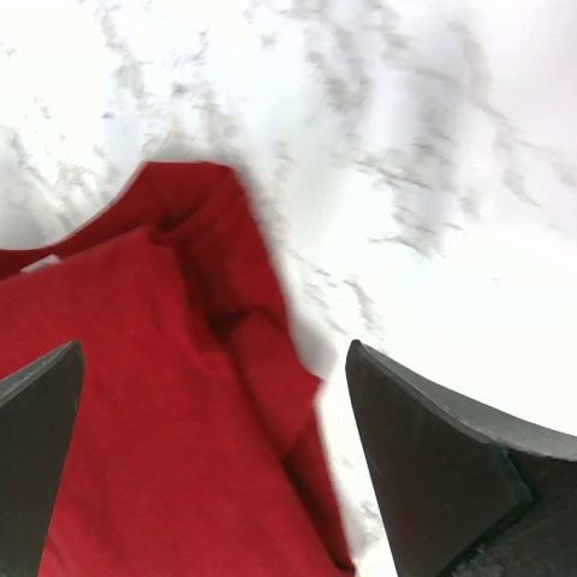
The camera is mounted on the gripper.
Q: Could you work out how far sideways the hand needs to shift to line up with the red cloth at pixel (x=195, y=474) in millimetres?
A: left by 9
